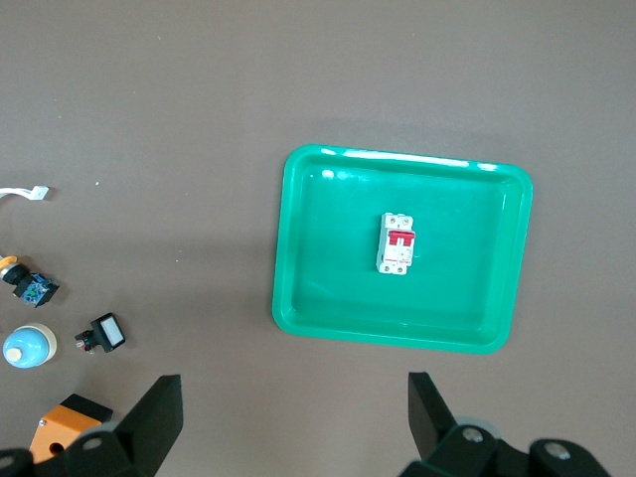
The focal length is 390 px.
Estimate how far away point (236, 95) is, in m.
0.528
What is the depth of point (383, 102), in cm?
52.3
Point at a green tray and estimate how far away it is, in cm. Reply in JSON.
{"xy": [451, 303], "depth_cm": 55.4}
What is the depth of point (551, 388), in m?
0.564
